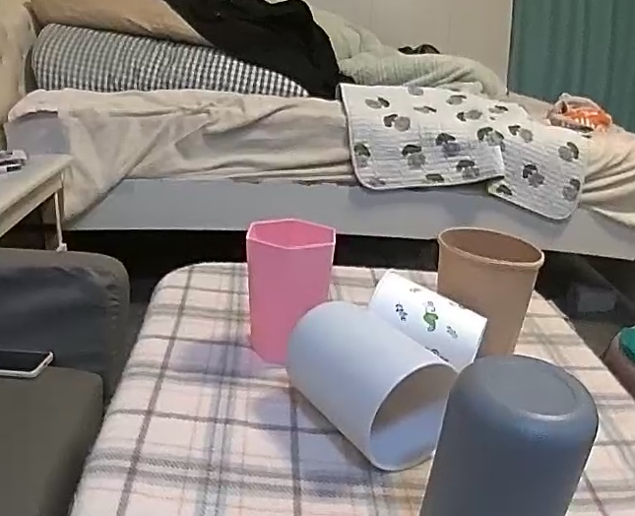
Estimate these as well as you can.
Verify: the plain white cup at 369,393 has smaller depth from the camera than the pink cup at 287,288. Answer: yes
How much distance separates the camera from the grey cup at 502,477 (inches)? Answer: 8.8 inches
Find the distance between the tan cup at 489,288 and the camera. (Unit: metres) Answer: 0.449 metres
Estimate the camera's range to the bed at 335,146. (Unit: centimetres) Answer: 153.3 centimetres
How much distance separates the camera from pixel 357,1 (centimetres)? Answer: 278.4 centimetres
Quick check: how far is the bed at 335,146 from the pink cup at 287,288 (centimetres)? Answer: 115.7 centimetres
